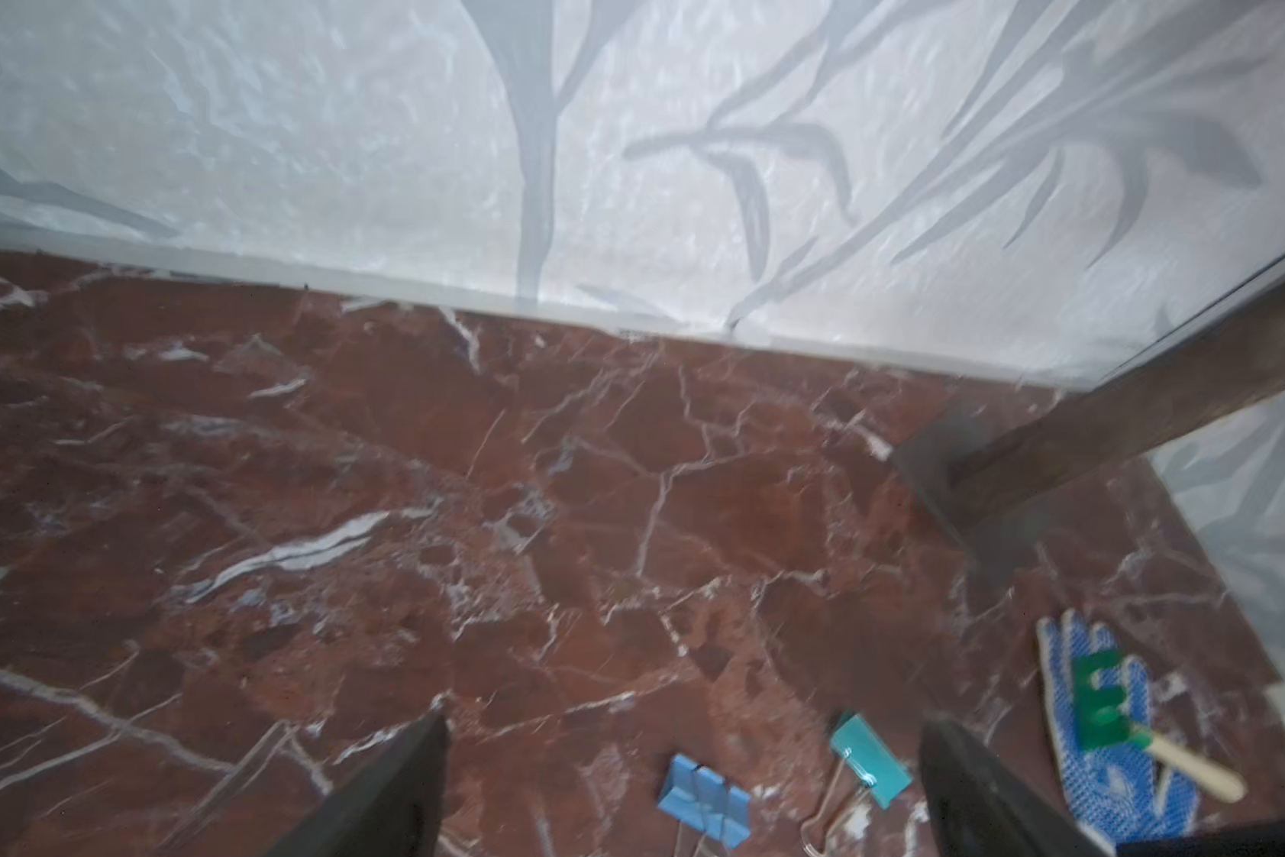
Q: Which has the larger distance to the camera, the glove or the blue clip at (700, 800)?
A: The glove.
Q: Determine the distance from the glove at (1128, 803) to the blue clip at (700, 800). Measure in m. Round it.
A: 0.36 m.
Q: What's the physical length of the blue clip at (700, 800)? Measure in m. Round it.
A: 0.05 m.
